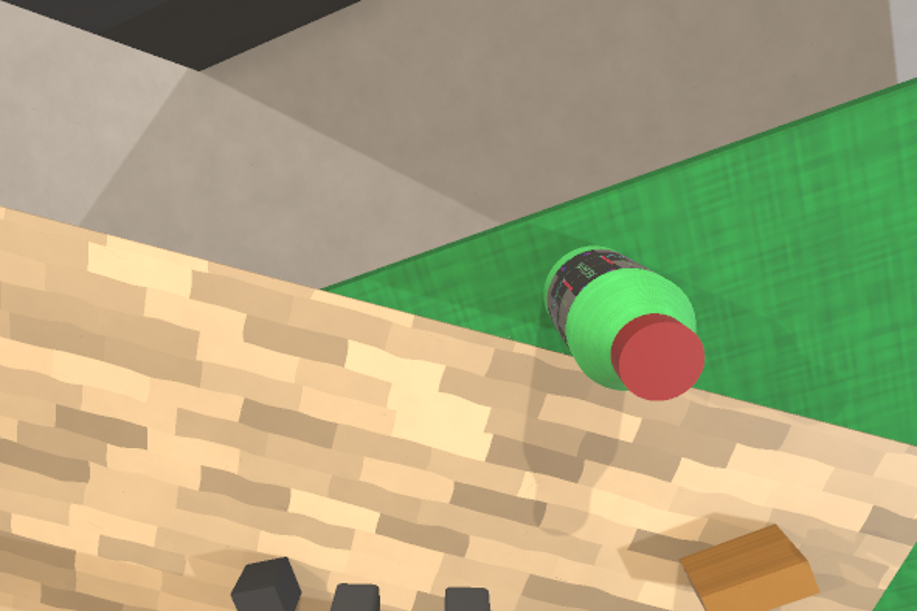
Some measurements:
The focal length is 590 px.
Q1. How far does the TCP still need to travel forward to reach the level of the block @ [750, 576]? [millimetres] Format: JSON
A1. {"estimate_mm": 186}

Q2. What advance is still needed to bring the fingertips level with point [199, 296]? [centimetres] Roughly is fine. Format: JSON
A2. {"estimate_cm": 23}

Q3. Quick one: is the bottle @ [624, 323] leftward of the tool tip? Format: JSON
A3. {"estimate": false}

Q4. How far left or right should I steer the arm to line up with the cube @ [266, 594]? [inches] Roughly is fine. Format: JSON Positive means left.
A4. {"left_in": 4}

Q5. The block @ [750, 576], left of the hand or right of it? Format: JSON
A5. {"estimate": "right"}

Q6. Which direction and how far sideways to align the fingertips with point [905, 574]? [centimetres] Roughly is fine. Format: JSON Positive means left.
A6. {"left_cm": -30}

